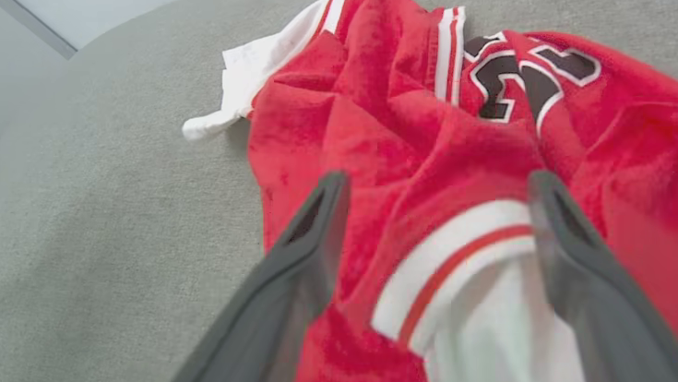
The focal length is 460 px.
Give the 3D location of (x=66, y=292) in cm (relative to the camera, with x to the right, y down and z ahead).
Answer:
(-18.3, 6.9, 35.1)

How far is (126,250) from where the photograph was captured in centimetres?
33.4

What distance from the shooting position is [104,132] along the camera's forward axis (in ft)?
1.457

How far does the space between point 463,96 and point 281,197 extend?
10.2cm

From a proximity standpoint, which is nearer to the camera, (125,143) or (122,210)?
(122,210)

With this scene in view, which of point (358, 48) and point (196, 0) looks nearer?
point (358, 48)

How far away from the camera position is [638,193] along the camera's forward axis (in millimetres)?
140

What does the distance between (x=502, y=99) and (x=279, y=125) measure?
0.365 ft

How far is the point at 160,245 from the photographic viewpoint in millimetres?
316

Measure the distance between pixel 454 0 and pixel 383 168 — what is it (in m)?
0.174

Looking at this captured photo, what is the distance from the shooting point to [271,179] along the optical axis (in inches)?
9.32

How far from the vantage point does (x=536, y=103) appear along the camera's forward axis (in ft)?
0.581

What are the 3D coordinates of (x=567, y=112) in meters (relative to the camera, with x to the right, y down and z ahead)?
(0.095, -0.033, 0.173)

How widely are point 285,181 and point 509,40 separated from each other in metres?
0.131

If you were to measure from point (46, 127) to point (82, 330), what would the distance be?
305 millimetres

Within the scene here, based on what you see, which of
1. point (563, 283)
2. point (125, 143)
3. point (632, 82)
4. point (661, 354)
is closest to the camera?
point (661, 354)

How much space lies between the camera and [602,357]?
0.063 m

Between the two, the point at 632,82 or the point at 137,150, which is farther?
the point at 137,150

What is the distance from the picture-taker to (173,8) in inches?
23.37

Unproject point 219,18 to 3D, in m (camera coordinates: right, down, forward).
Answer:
(-0.121, -0.178, 0.483)

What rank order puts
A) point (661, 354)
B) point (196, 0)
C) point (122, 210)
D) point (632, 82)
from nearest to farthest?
point (661, 354)
point (632, 82)
point (122, 210)
point (196, 0)

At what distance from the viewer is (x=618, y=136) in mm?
149

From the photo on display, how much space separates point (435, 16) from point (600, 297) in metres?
0.222
